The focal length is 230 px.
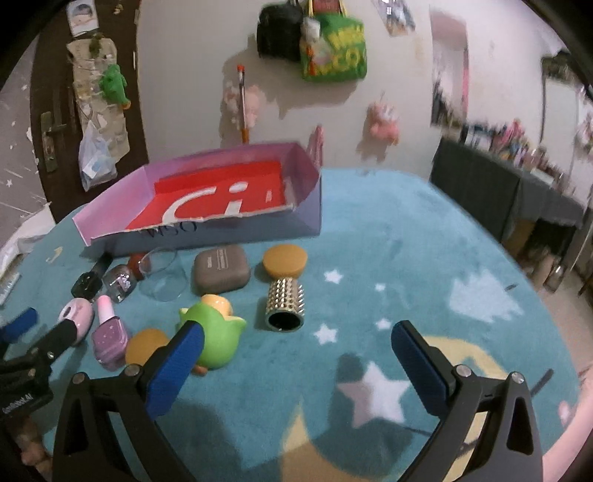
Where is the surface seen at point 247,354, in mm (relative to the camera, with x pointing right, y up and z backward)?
(-33, -64, -137)

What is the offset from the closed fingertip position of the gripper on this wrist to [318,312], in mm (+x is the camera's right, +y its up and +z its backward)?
(15, -5, -35)

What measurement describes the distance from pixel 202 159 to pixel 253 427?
416 mm

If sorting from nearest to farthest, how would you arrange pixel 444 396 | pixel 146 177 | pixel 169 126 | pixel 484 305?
1. pixel 444 396
2. pixel 484 305
3. pixel 146 177
4. pixel 169 126

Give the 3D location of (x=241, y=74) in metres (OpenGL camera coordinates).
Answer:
(-0.270, 0.884, -0.812)

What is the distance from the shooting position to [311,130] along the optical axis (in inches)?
43.51

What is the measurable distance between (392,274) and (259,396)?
148mm

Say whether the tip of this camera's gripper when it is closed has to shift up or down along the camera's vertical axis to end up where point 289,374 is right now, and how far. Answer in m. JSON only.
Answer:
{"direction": "down", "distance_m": 0.035}

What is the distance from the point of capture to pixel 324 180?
1.277 ft

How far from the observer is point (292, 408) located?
0.108 m

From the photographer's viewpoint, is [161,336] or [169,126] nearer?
[161,336]

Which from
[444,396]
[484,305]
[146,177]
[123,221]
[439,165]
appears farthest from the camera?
[439,165]

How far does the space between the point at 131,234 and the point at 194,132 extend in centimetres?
120.0

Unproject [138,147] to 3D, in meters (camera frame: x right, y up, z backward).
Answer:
(-0.959, 0.664, -1.003)

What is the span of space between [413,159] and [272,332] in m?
1.434

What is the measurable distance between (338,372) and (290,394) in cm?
3.2

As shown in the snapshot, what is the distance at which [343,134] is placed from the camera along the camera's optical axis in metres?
1.118

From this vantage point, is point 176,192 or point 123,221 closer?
point 123,221

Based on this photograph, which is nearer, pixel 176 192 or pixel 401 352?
pixel 401 352

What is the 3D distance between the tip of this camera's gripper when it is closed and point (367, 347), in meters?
0.052

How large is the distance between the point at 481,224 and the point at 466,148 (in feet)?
1.379

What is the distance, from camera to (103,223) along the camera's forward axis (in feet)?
0.804

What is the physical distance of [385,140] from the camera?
41.71 inches

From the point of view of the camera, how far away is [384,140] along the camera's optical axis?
1.052 m

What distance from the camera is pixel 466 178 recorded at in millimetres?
901

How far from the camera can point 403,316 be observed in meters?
0.155

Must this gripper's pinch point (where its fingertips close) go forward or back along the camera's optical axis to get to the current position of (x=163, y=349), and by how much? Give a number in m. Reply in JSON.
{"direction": "back", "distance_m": 0.052}
